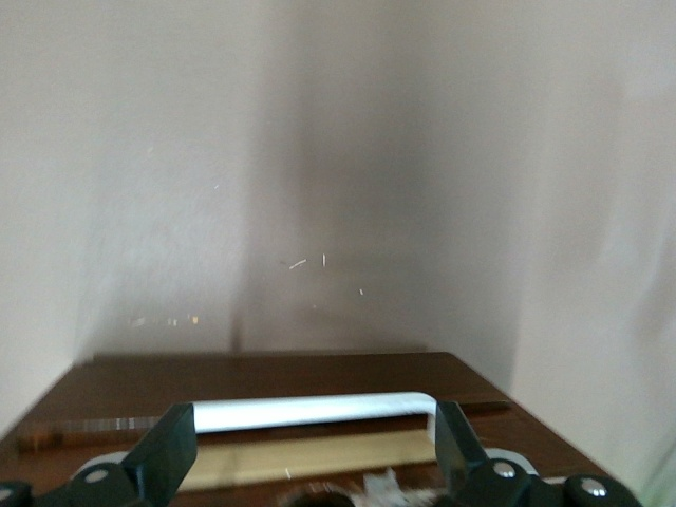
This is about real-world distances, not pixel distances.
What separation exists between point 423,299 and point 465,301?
0.048 m

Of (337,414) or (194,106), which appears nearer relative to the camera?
(337,414)

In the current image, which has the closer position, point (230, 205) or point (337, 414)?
point (337, 414)

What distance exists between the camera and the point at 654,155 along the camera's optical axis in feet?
1.470

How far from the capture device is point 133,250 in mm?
337

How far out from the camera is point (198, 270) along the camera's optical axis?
1.156 ft

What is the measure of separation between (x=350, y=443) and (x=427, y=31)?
348mm

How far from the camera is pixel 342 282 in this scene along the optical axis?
38.6cm

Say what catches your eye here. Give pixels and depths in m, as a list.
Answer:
- handle [318, 411]: 0.254 m

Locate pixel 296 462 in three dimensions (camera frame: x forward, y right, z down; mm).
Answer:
(218, -24, 109)

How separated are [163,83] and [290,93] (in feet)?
0.335

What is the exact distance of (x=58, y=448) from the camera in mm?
216

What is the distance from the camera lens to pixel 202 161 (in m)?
0.340

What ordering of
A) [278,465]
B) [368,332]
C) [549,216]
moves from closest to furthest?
[278,465] < [368,332] < [549,216]

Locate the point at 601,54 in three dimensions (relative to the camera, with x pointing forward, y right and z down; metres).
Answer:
(0.413, 0.265, -0.208)

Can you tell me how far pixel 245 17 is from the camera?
331mm

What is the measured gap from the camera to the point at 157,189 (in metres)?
0.335

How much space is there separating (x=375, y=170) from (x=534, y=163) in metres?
0.171
